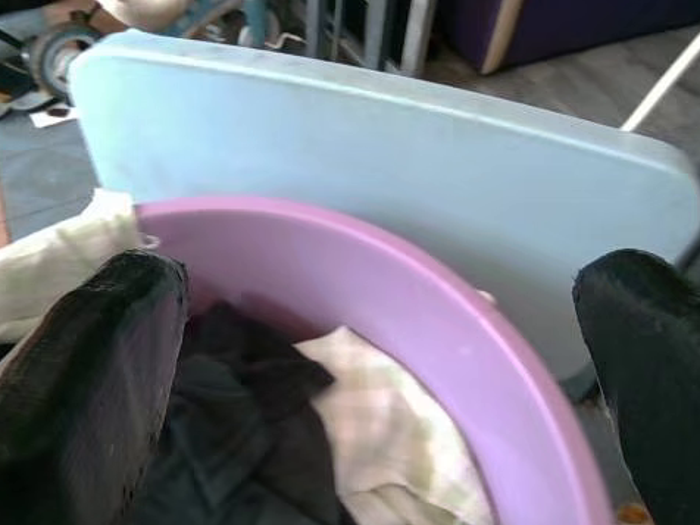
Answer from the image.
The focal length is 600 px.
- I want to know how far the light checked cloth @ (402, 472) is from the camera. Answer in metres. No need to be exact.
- 0.32m, roughly.
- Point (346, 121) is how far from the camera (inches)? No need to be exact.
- The depth is 13in.
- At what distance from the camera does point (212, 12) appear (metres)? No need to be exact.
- Looks like 1.18m.
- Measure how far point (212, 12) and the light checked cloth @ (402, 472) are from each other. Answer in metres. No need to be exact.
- Around 1.11m.
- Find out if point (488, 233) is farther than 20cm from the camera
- yep
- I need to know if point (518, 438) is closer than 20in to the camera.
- yep
